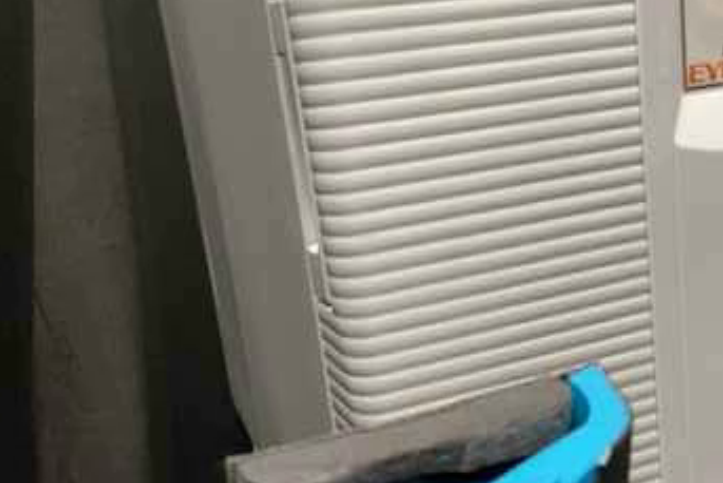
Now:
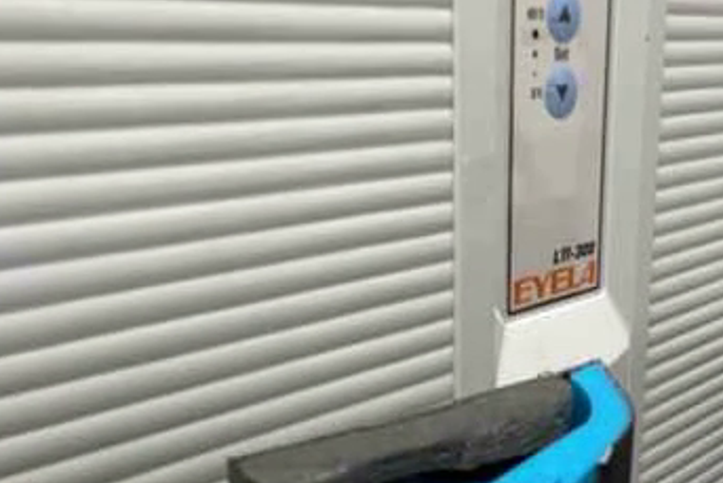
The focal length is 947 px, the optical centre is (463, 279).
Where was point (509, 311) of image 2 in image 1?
[685, 87]
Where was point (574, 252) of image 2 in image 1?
out of view
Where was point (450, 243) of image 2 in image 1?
[633, 33]
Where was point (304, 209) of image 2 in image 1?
[526, 5]
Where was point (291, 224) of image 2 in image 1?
[518, 14]
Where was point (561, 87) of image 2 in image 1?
out of view
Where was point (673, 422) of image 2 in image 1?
out of view
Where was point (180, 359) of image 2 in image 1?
[452, 93]
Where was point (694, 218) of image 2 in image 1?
out of view
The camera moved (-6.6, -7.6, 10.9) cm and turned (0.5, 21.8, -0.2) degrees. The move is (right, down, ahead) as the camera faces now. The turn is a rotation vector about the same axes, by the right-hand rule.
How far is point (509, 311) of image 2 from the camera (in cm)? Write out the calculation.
Match in image 1: (685, 87)
Lens distortion: small
With the camera's turn undone = (685, 87) rotated by (-0.5, -21.8, 0.2) degrees = (320, 99)
Disparity in y = 99 - 311 = -212 px
Pixels from centre = 99 - 279 = -180 px
Depth = (focal length · move down - pixels from centre · move ahead) / disparity = (947 · (-7.6) - (-180) · 10.9) / (-212) = (-7197.2 - (-1962)) / (-212) = -5235.2 / (-212) = 24.7 cm
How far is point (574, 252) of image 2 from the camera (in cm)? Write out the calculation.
Match in image 1: out of view, so can't triangulate
Depth ≈ 26.1 cm
